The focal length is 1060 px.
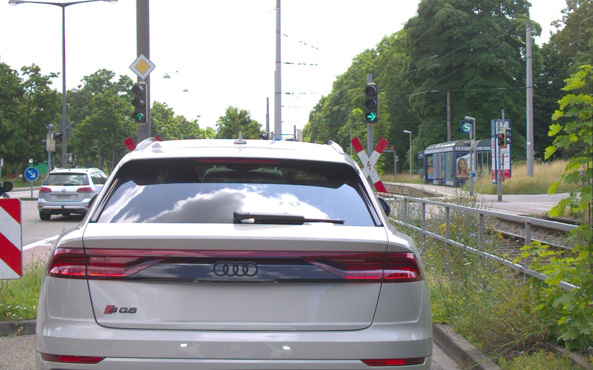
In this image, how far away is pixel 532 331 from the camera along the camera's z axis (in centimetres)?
778

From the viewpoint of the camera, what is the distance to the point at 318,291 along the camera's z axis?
4.67m

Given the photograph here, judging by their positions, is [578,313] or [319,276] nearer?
[319,276]

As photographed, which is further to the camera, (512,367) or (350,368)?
(512,367)

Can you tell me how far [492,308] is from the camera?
8.06 metres

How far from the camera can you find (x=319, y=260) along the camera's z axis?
15.4ft

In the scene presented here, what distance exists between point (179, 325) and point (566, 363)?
3.68 metres

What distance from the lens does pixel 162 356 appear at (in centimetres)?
460

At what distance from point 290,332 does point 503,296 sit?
3.90 metres

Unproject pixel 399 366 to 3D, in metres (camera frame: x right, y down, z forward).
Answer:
(0.47, 0.82, 4.72)

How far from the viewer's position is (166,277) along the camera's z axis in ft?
15.5

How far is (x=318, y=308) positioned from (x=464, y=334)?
346 cm

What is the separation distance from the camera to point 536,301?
859cm

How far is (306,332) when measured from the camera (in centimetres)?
468

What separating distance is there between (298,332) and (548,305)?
3.92 metres

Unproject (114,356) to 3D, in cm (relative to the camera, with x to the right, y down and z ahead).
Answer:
(-78, 76, 461)

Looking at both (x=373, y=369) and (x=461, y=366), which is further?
(x=461, y=366)

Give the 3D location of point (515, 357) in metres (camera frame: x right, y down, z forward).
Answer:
(1.62, 1.28, 7.74)

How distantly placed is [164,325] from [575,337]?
336 centimetres

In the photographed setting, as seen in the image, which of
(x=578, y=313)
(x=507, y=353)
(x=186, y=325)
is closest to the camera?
(x=186, y=325)

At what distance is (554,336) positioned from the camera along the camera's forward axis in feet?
25.1

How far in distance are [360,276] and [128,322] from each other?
1.05 metres

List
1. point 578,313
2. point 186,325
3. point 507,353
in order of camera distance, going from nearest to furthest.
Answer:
point 186,325, point 578,313, point 507,353
